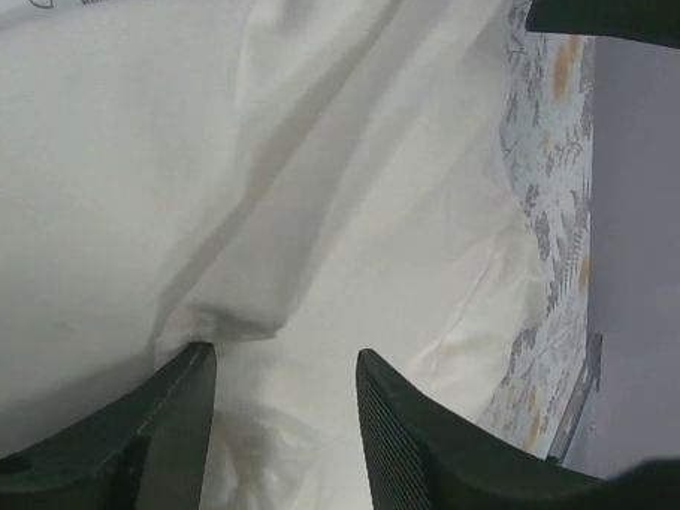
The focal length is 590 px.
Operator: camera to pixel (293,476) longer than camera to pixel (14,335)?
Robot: yes
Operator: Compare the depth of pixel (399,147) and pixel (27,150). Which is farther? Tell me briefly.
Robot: pixel (399,147)
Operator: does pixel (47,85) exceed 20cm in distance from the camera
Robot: no
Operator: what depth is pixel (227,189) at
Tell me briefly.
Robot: 14.9cm.
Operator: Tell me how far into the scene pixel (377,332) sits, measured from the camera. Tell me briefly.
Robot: Roughly 21.9cm.
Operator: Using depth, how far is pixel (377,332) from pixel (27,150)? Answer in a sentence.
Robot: They're about 14.2cm apart.
